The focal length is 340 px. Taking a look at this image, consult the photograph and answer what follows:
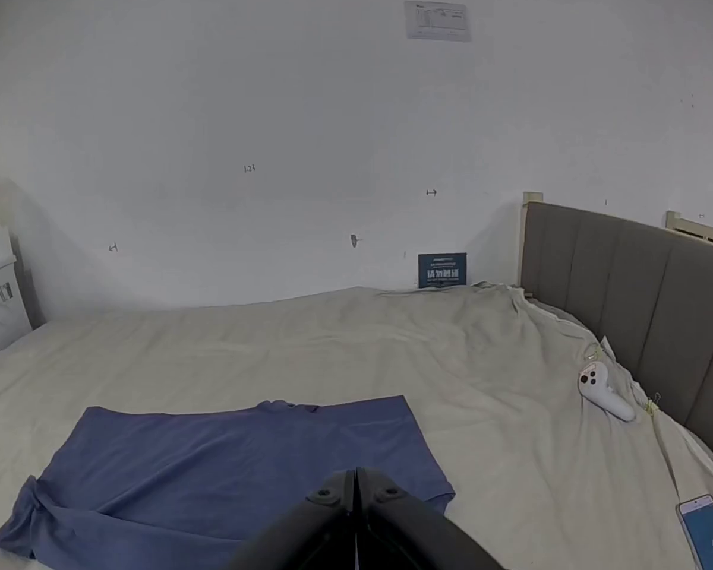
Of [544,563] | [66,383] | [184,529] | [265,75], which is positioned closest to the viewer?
[544,563]

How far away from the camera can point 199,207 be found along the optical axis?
43.88 inches

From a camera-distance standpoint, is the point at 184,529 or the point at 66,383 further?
the point at 66,383

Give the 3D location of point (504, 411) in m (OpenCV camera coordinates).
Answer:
(0.237, 0.197, 0.479)

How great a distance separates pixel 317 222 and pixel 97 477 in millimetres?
961

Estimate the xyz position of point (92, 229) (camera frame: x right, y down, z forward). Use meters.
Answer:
(-1.091, -0.264, 1.123)

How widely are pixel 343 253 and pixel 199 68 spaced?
2.822 ft

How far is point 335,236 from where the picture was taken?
1153 millimetres

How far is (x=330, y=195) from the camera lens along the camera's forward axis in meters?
1.114

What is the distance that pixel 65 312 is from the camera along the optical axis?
122.5cm

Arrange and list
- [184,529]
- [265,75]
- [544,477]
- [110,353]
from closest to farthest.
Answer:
[184,529] → [544,477] → [110,353] → [265,75]

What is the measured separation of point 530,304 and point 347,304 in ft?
1.754

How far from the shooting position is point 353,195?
1116 millimetres

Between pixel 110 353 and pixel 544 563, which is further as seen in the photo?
pixel 110 353

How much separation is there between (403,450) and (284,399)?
244mm

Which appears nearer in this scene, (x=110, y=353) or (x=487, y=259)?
(x=110, y=353)

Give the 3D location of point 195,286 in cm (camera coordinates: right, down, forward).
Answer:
(-60.9, -0.6, 119.5)

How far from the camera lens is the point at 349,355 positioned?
27.71 inches

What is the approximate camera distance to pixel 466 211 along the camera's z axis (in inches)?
44.41

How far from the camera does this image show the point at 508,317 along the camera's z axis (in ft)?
2.669

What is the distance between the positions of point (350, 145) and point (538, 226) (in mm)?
648

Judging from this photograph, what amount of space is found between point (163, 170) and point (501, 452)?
1305 millimetres

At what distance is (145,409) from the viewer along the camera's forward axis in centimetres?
54.4
